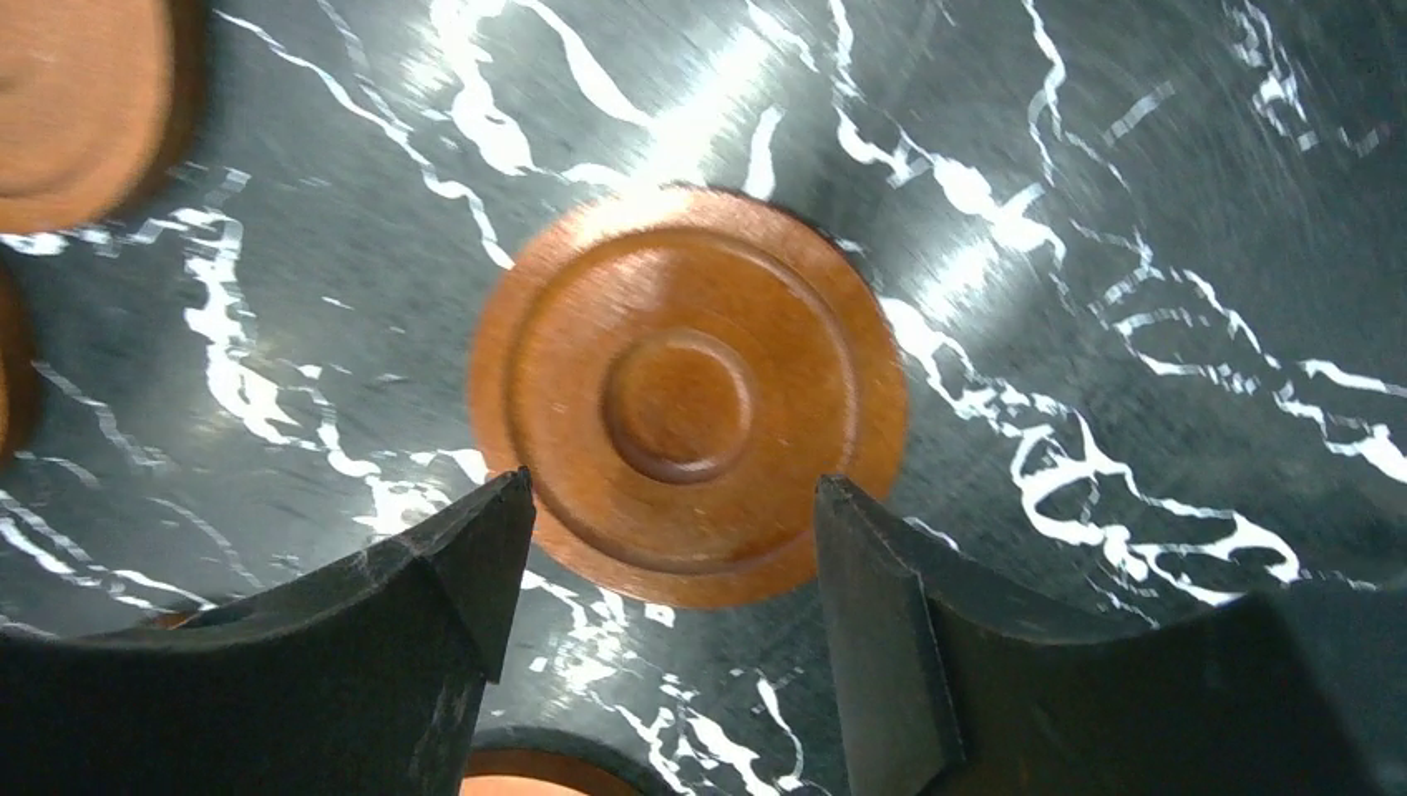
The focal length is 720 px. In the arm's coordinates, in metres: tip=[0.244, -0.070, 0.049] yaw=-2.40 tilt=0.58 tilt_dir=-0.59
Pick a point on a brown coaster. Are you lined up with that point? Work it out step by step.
Brown coaster: at (686, 377)
Spot straight below the gripper: (693, 429)
Offset right in the picture ≈ -0.002 m
Offset up in the picture ≈ 0.014 m
Picture right, in the arm's axes = (cos(yaw), sin(yaw)) = (cos(-2.40), sin(-2.40)) = (-0.737, -0.675)
Picture up, in the arm's axes = (-sin(yaw), cos(yaw)) = (0.675, -0.737)
Move = offset right × picture right + offset up × picture up = -0.002 × (-0.737, -0.675) + 0.014 × (0.675, -0.737) = (0.011, -0.009) m
Goal = tip + move = (0.244, -0.070) + (0.011, -0.009) = (0.255, -0.079) m
Length of the move = √(0.011² + (-0.009)²) = 0.014 m
Lined up (within 0.02 m)? 0.014 < 0.02, so yes
